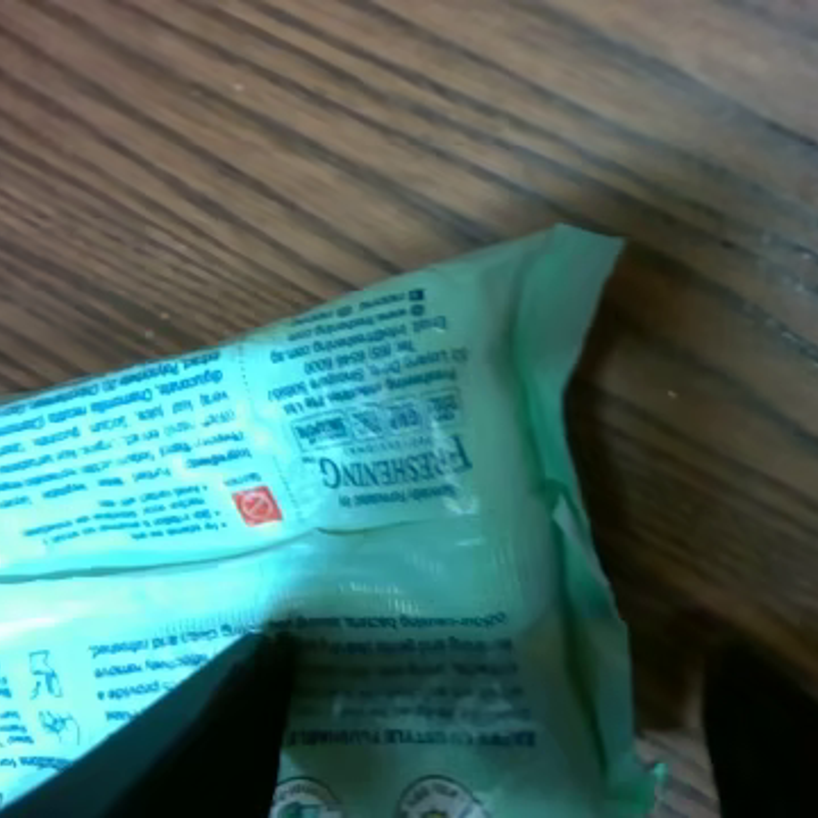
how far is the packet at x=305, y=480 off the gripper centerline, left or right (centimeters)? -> Left 2.3 centimeters
